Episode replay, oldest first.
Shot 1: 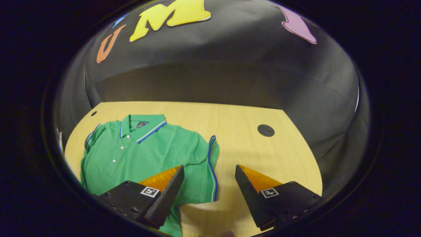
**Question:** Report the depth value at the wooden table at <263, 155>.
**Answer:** 0.202 meters

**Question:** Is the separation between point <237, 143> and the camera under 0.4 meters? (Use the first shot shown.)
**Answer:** yes

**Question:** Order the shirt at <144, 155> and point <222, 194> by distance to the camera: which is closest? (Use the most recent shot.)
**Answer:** point <222, 194>

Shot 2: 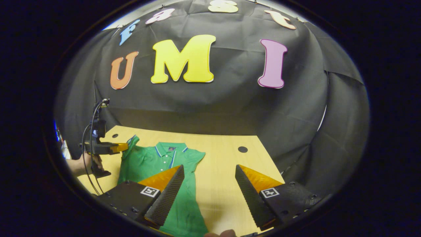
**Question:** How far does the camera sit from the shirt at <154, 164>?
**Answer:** 0.364 meters

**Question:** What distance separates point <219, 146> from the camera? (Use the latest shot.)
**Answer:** 0.551 meters

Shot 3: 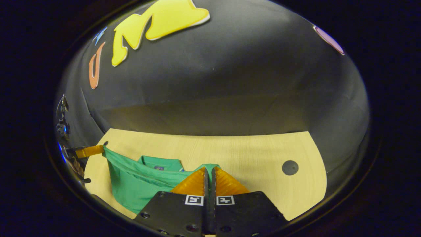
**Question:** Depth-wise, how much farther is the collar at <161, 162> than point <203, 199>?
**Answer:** 0.210 meters

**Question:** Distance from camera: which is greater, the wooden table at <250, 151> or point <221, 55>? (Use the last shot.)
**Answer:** the wooden table at <250, 151>

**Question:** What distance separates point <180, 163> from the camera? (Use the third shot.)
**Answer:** 0.266 meters

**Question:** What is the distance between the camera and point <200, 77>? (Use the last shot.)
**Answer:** 0.179 meters

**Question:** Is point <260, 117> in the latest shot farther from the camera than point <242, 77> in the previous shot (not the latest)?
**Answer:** no

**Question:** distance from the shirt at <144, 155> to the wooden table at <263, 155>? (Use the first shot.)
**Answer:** 0.259 meters

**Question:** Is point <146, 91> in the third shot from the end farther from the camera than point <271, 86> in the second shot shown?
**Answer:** no

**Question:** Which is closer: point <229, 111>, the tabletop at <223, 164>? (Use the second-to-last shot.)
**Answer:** the tabletop at <223, 164>

